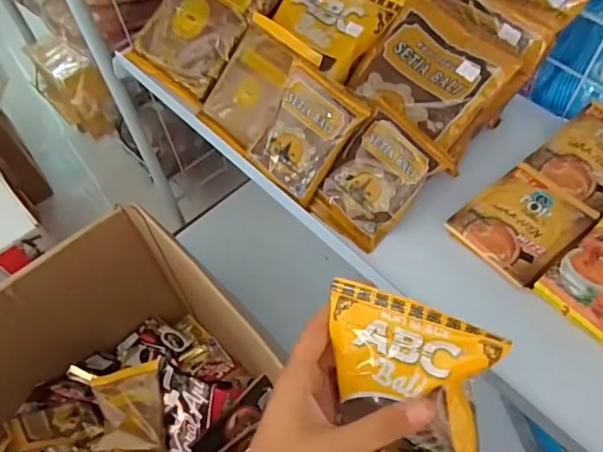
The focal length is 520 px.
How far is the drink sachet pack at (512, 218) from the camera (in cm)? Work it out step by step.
Edge pixels: (481, 191), (562, 254)
Real span ≈ 9.4 cm
Apparent span = √((562 - 481)² + (254 - 191)²) = 103 px
Distance = focal length · real span / apparent span = 520 · 9.4 / 103 = 47.5 cm
